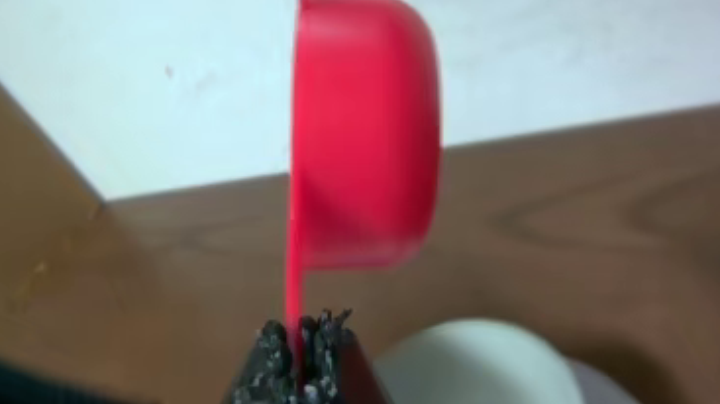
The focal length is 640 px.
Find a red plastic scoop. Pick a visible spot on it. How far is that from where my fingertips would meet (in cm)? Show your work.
Where the fingertips would meet: at (286, 394), depth ≈ 9.5 cm
Red plastic scoop: at (365, 146), depth ≈ 9.9 cm
Forward = object depth - fingertip depth = 9.9 - 9.5 = 0.4 cm
Right of the fingertips ≈ 1.2 cm
Down from the fingertips ≈ -3.7 cm
Distance = √(forward² + right² + down²) = √(0.4² + 1.2² + (-3.7)²) = 3.9 cm
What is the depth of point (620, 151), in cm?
47.1
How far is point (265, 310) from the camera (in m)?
0.566
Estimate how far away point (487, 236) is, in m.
0.481
